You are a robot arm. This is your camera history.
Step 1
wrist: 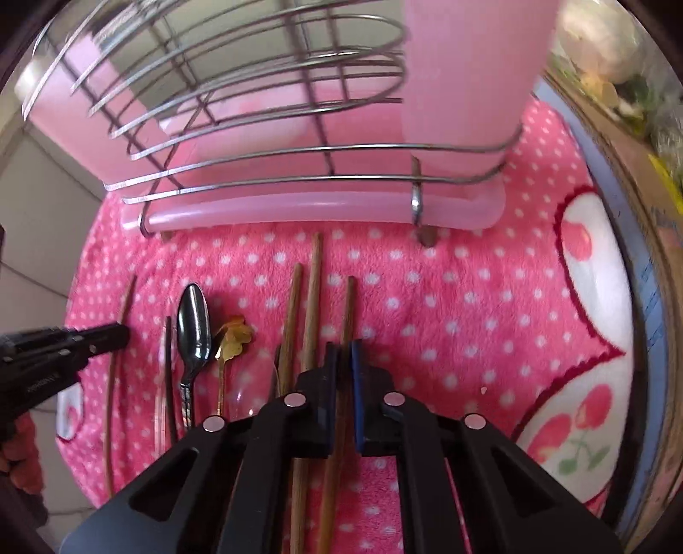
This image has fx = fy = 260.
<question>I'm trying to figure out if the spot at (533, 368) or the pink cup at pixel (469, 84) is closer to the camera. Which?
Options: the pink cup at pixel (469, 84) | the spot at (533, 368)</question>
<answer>the pink cup at pixel (469, 84)</answer>
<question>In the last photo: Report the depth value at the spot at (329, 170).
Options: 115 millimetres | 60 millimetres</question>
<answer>115 millimetres</answer>
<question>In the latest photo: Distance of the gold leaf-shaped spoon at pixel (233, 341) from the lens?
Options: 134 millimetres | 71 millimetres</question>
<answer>134 millimetres</answer>
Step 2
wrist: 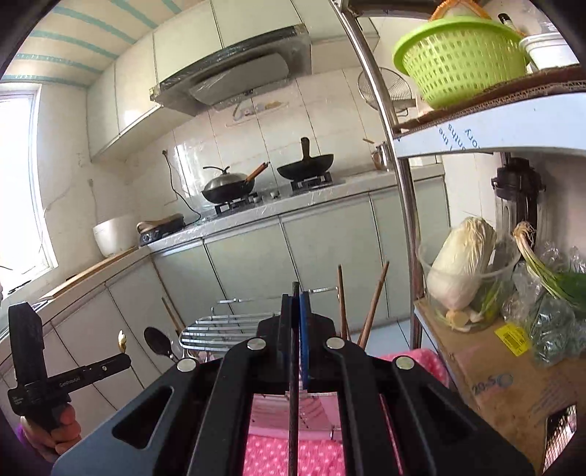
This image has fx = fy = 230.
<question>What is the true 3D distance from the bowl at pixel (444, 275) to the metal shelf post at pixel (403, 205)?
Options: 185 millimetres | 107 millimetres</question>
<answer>185 millimetres</answer>
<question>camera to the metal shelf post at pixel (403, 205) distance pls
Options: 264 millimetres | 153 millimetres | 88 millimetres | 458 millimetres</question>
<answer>458 millimetres</answer>
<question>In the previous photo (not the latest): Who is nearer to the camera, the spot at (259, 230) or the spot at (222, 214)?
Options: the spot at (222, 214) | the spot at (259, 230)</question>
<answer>the spot at (222, 214)</answer>
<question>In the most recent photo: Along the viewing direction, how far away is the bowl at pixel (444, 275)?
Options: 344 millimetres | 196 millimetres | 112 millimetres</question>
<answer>344 millimetres</answer>
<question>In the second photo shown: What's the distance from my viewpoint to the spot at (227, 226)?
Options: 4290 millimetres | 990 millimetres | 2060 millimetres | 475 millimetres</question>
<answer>990 millimetres</answer>
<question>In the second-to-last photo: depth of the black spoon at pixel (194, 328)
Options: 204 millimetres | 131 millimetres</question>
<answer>131 millimetres</answer>
